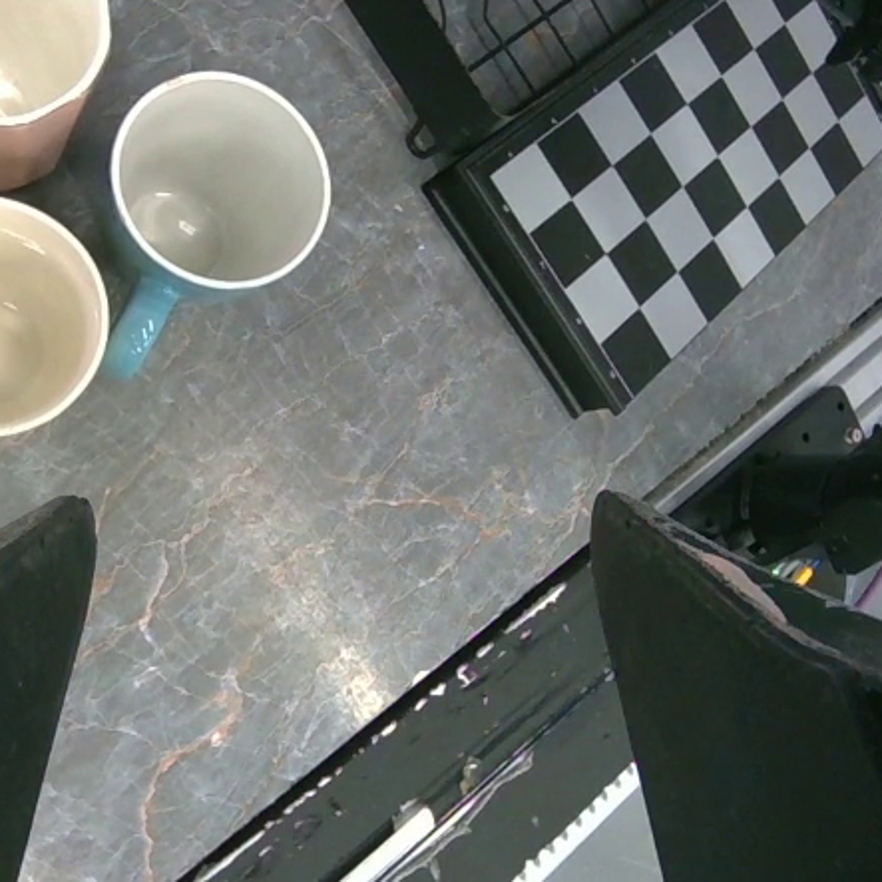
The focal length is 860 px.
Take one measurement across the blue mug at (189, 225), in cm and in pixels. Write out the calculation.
Real size ≈ 7.8 cm
Edge pixels: (112, 222), (321, 231)
Size in the image = √((321 − 112)² + (231 − 222)²) = 209 px
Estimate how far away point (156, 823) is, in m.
0.391
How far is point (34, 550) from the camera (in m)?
0.121
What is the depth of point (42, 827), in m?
0.373
